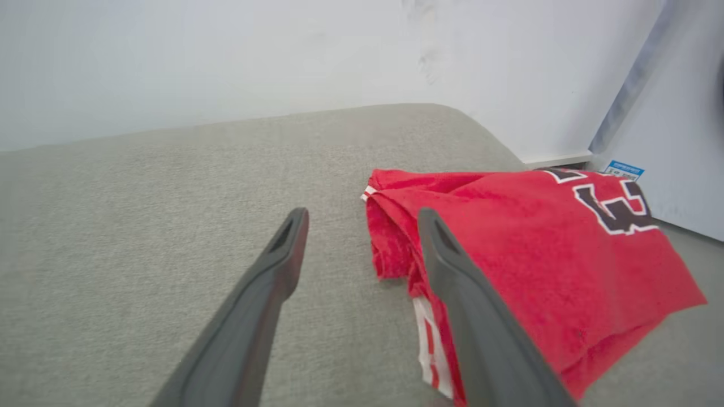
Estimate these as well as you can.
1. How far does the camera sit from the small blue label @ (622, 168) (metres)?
about 0.72 metres
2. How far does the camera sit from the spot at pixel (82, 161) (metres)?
about 0.31 metres
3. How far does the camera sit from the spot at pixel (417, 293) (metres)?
about 0.16 metres
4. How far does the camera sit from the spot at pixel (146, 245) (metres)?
about 0.21 metres
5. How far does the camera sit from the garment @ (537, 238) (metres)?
about 0.18 metres
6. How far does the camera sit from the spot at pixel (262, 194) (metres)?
about 0.25 metres
